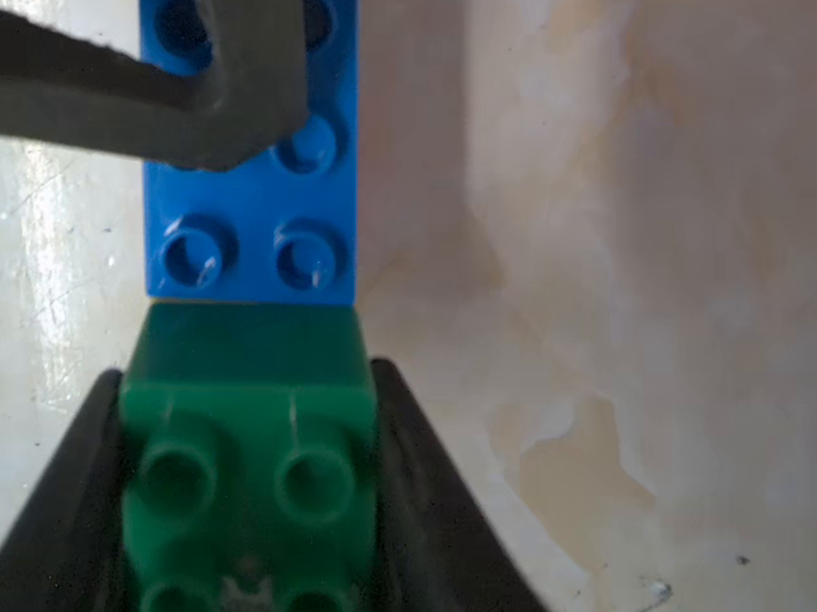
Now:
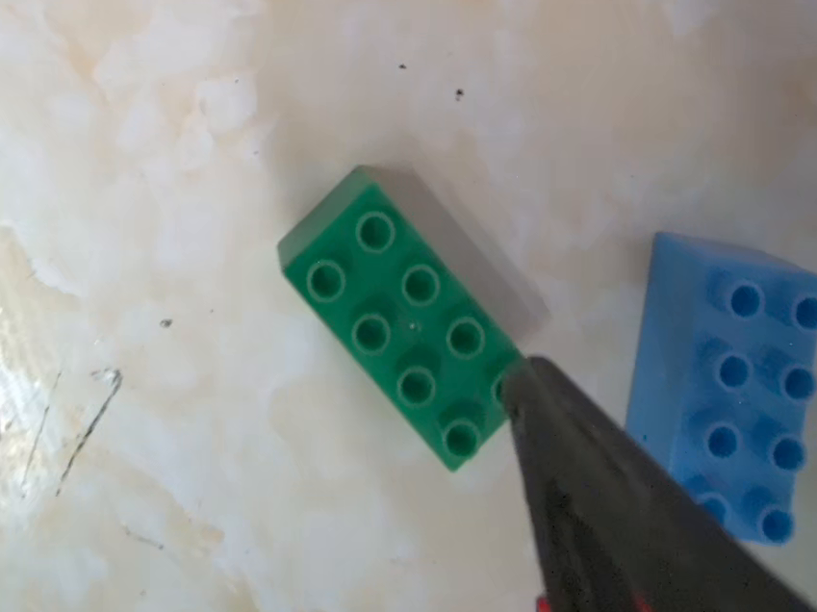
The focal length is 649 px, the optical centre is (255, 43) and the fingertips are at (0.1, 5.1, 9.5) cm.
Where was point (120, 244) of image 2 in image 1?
[725, 465]
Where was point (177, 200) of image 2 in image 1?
[809, 444]
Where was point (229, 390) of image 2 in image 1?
out of view
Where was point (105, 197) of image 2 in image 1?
[728, 410]
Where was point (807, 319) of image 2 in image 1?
out of view
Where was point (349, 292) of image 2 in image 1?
out of view
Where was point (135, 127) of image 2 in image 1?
[794, 351]
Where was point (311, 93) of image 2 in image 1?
out of view
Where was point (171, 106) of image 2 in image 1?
out of view
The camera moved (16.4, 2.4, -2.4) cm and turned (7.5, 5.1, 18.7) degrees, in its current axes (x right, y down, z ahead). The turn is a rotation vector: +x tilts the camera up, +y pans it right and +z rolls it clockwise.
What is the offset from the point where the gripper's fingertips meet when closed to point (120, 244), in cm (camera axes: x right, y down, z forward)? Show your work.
Match in image 1: (725, 465)
Lens distortion: small
Corrected for the turn = (725, 465) rotated by (-7.5, -5.1, -18.7) degrees = (797, 387)
Disparity in x = 797 − 120 = 677 px
Pixels from centre = 797 − 255 = 542 px
Depth = (focal length × move right − pixels from centre × move ahead) / disparity = (649 × 16.4 − 542 × (-2.4)) / 677 = (10643.6 − (-1300.8)) / 677 = 11944.4 / 677 = 17.6 cm
Right of the camera ≈ -3.6 cm
Down from the camera ≈ 5.1 cm
Offset = (right, down, depth) − fingertips = (-3.6, 5.1, 17.6) − (0.1, 5.1, 9.5) = (-3.7, 0.0, 8.1) cm
If I closed now, would that point be between the fingertips? no
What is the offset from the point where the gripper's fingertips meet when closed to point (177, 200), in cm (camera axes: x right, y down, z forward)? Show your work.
Match in image 1: (809, 444)
Lens distortion: small
Corrected for the turn = (809, 444) rotated by (-7.5, -5.1, -18.7) degrees = (859, 335)
Disparity in x = 859 − 177 = 682 px
Pixels from centre = 859 − 255 = 604 px
Depth = (focal length × move right − pixels from centre × move ahead) / disparity = (649 × 16.4 − 604 × (-2.4)) / 682 = (10643.6 − (-1449.6)) / 682 = 12093.2 / 682 = 17.7 cm
Right of the camera ≈ -2.1 cm
Down from the camera ≈ 4.0 cm
Offset = (right, down, depth) − fingertips = (-2.1, 4.0, 17.7) − (0.1, 5.1, 9.5) = (-2.2, -1.1, 8.2) cm
If I closed now, would that point be between the fingertips? no
